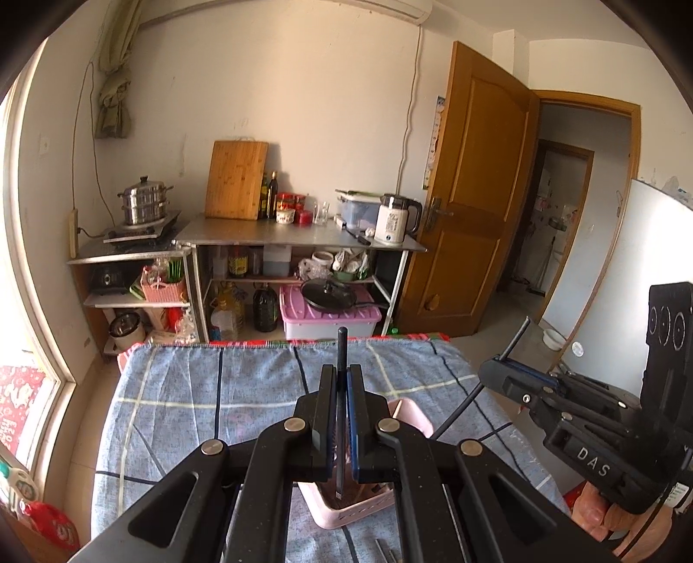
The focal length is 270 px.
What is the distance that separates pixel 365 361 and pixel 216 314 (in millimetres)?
1118

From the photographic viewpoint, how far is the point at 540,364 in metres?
1.779

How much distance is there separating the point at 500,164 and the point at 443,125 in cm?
46.2

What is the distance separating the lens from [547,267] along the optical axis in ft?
10.134

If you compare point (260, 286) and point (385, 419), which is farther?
point (260, 286)

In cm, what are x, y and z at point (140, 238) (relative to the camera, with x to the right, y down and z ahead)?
(-88.8, -28.4, 88.8)

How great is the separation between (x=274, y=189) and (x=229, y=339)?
894 mm

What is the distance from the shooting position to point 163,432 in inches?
12.76

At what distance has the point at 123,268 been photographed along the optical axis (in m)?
1.013

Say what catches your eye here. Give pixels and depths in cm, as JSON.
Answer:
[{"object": "steel kitchen rack", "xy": [302, 238], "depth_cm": 118.1}, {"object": "blue checked cloth", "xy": [208, 389], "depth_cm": 42.7}, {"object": "pink utensil basket", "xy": [346, 510], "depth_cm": 21.4}]

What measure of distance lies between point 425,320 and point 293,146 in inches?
53.86

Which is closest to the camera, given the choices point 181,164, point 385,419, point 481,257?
point 385,419

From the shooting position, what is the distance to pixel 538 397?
0.112 m

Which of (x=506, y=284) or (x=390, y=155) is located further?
(x=506, y=284)

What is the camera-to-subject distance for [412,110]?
4.256ft

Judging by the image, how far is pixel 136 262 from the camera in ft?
3.406

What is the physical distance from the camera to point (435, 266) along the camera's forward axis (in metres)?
1.521

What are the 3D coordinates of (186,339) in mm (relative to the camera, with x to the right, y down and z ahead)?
(-855, 199, 1268)
